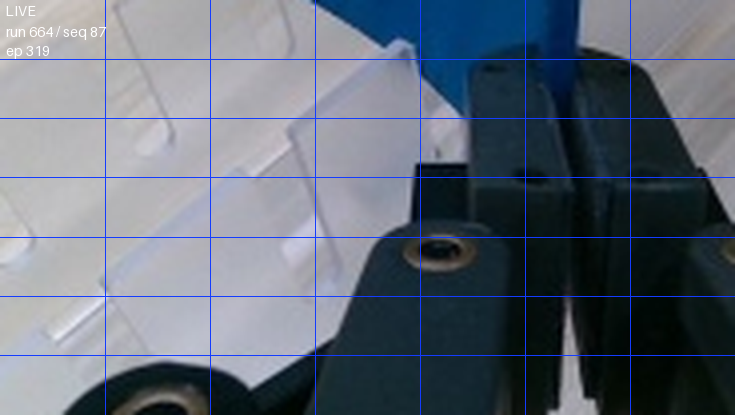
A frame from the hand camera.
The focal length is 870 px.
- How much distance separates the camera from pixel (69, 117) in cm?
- 20.1 cm
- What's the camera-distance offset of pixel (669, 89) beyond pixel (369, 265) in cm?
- 15.0 cm
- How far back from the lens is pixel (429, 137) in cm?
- 18.0 cm
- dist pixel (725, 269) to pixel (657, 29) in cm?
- 16.8 cm
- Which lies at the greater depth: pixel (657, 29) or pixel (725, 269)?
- Pixel (657, 29)
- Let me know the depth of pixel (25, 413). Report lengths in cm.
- 14.5 cm
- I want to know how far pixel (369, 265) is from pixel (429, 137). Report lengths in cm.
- 10.7 cm
